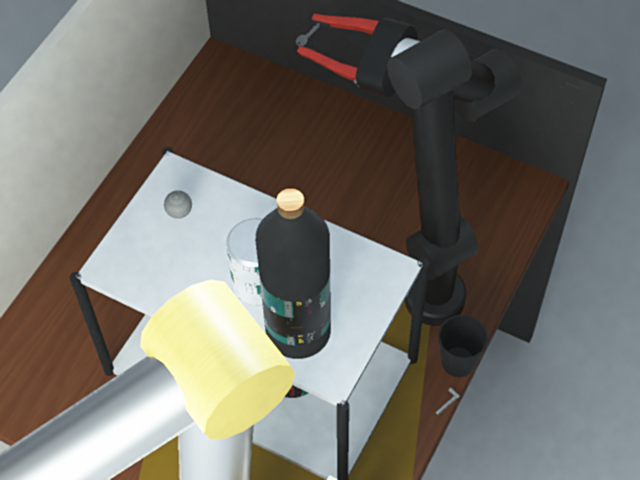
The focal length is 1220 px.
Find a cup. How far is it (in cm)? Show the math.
Pixel: (461, 344)
Endpoints: (463, 315), (463, 376)
Apparent span = 376 - 315 = 61 px
True span: about 9.6 cm
Distance from the camera = focal length * true span / apparent span = 1220 * 9.6 / 61 = 192.0 cm
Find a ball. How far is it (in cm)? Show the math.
Pixel: (177, 204)
Endpoints: (178, 190), (178, 218)
Apparent span = 218 - 190 = 28 px
True span: about 3.9 cm
Distance from the camera = focal length * true span / apparent span = 1220 * 3.9 / 28 = 169.9 cm
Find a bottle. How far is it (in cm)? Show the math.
Pixel: (295, 277)
Endpoints: (259, 274), (330, 273)
Apparent span = sqrt((330 - 259)^2 + (274 - 273)^2) = 71 px
True span: about 8.5 cm
Distance from the camera = focal length * true span / apparent span = 1220 * 8.5 / 71 = 146.1 cm
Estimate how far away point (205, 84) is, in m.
2.24
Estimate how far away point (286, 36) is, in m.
2.19
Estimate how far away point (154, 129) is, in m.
2.19
